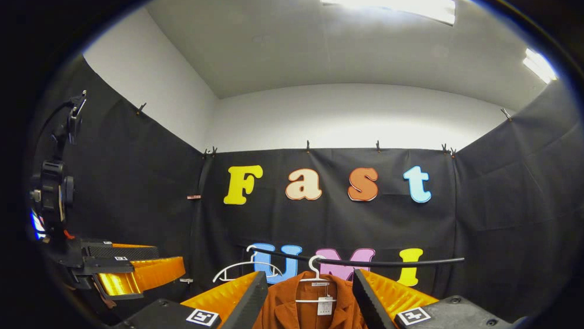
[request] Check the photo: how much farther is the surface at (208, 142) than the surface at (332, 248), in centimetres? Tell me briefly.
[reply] Approximately 107.2 cm.
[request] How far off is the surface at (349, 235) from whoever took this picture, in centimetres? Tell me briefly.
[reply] Roughly 95.5 cm.
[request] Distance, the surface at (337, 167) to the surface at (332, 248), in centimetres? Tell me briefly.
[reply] ~57.2 cm
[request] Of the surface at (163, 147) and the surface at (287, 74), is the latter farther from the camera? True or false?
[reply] true
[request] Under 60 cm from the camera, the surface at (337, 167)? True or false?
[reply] false
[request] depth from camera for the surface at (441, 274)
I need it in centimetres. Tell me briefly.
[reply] The depth is 66.6 cm.
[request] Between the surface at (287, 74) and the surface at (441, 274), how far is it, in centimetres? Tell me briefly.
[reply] The distance is about 267.0 cm.
